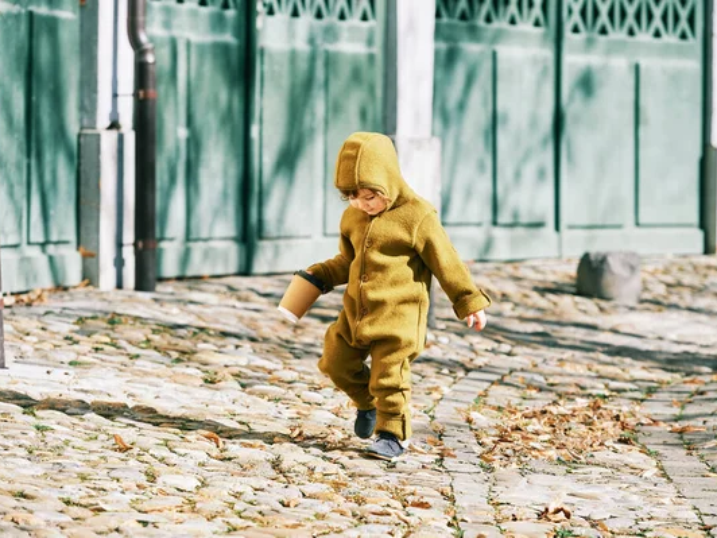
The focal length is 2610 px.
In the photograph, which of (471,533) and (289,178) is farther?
(289,178)

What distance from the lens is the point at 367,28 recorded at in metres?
21.0

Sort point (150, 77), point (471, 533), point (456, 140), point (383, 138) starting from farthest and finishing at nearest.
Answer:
point (456, 140), point (150, 77), point (383, 138), point (471, 533)

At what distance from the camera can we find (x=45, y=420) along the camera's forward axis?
11.0 metres

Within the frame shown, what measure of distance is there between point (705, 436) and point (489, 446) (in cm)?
138

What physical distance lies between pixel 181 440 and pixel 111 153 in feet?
24.2

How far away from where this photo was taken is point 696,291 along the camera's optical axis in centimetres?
2097

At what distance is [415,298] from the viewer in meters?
10.6

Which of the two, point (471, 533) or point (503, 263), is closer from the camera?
point (471, 533)

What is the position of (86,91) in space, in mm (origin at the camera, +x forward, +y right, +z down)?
(18104, -1881, -1232)

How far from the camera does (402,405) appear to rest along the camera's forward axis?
1064 centimetres

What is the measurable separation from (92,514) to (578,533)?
170cm

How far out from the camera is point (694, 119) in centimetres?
2432

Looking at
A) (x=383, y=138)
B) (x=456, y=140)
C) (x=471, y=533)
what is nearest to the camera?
(x=471, y=533)

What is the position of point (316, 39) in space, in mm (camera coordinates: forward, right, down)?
(20554, -334, -1802)

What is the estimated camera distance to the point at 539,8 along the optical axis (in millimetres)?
22831

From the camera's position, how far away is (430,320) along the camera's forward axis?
17412 millimetres

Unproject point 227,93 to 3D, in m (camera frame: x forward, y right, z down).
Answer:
(19.83, -1.00, -1.33)

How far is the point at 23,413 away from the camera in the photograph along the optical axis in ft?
36.5

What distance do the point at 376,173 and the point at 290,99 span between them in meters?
10.0

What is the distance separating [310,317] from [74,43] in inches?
102

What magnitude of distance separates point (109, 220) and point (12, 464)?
855 centimetres

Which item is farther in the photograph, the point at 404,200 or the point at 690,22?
the point at 690,22
